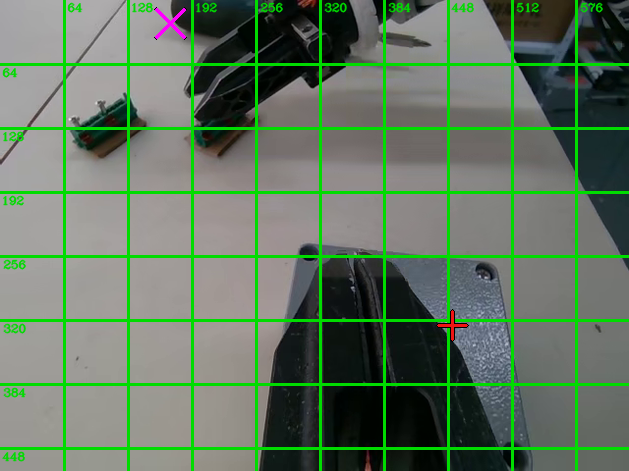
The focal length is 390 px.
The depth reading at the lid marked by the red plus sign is 139 mm.
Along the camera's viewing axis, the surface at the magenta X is 379 mm out.
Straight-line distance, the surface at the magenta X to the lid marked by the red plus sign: 391 mm.
